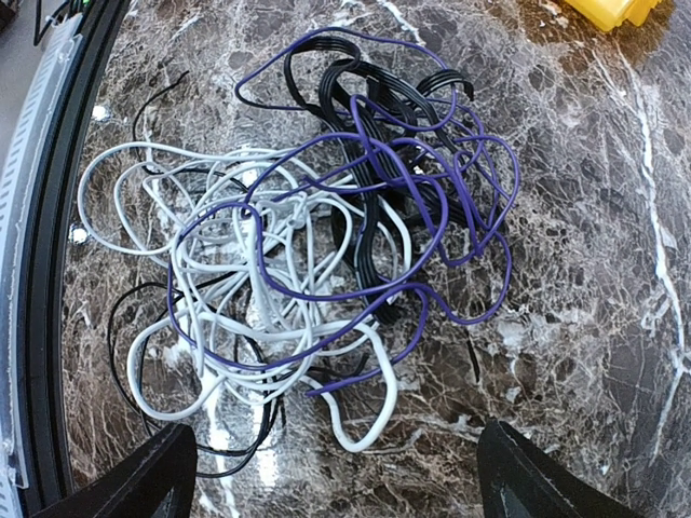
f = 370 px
What's the approach-axis offset to the yellow bin @ (603, 21) from the fingertips? A rough figure will do. Don't use digits.
Answer: One hundred twenty millimetres.
How much should the hand move in the plane at right angles to the fingers to point right at the yellow bin @ (603, 21)? A rough figure will do. Don't use digits.
Answer: One hundred forty-seven millimetres to the right, then one hundred forty-seven millimetres up.
